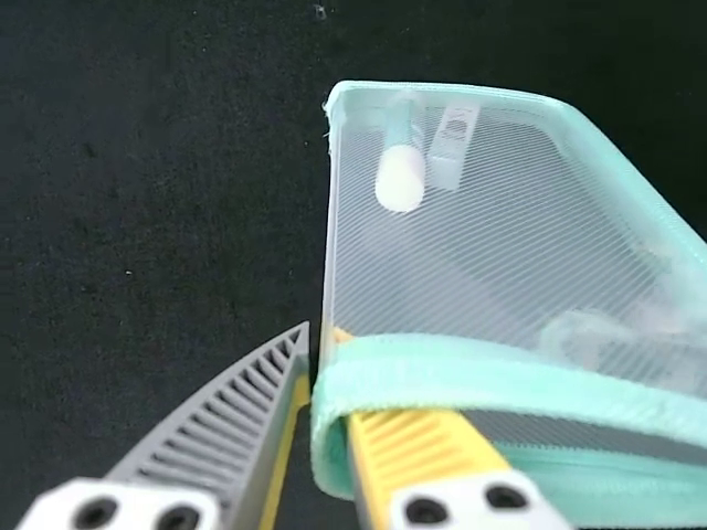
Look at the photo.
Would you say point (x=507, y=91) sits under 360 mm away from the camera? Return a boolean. True
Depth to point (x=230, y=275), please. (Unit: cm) 26.8 cm
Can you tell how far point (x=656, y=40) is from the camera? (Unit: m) 0.267 m
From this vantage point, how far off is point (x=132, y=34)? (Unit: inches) 10.8 in
